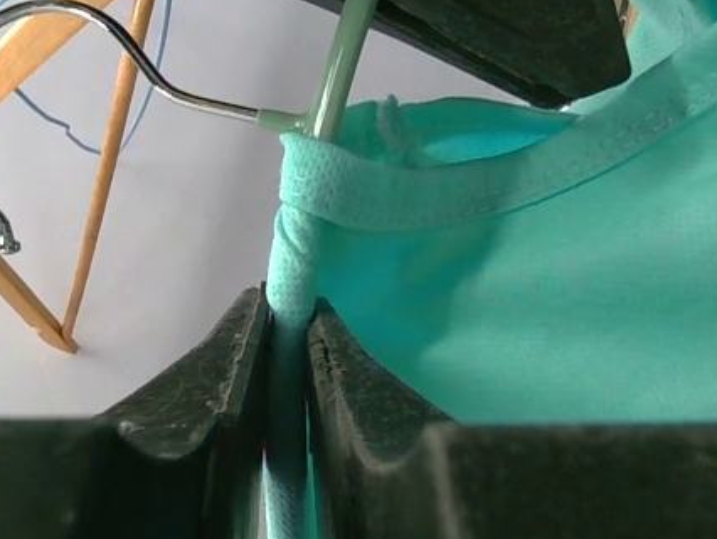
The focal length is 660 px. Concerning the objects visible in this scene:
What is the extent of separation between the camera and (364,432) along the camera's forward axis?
76 mm

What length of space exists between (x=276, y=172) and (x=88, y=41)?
0.730 ft

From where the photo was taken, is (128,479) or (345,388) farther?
(345,388)

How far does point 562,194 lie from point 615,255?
0.057 feet

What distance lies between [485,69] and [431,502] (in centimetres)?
11.8

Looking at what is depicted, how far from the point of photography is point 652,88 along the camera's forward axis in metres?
0.140

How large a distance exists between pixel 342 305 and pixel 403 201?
0.028m

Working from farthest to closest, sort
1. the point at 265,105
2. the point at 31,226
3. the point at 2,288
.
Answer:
1. the point at 265,105
2. the point at 31,226
3. the point at 2,288

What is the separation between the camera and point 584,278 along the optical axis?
15.2 centimetres

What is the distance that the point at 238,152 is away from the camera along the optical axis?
2.096 ft

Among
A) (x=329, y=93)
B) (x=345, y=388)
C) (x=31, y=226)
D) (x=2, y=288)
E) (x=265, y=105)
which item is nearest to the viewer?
(x=345, y=388)

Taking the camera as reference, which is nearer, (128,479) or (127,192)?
(128,479)

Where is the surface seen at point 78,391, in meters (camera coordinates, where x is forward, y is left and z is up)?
(0.585, 0.255, -0.111)

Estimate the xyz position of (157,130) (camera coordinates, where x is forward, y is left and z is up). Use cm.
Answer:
(61.8, 19.5, 13.4)

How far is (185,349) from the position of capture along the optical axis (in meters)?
0.615

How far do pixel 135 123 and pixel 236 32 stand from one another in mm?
139

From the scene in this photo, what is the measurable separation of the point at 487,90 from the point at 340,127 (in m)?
0.623

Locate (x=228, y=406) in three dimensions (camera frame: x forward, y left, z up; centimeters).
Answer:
(8.6, 1.7, -1.8)

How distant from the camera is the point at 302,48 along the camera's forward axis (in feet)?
2.175

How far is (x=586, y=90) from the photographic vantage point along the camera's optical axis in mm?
133

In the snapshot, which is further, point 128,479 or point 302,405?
point 302,405

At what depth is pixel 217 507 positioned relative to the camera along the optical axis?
0.226 feet

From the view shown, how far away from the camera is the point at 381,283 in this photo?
151 millimetres
